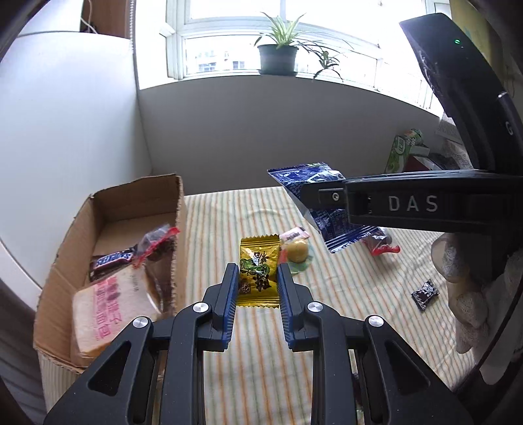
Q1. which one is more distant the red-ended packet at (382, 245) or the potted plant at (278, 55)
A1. the potted plant

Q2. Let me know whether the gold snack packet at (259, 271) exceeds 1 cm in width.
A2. yes

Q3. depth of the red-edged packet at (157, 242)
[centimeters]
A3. 16.9 cm

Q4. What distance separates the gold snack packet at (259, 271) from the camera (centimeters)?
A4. 10.6 cm

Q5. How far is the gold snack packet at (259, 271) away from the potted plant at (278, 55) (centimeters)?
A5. 69.5 cm

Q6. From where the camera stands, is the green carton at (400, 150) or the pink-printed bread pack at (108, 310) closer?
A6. the pink-printed bread pack

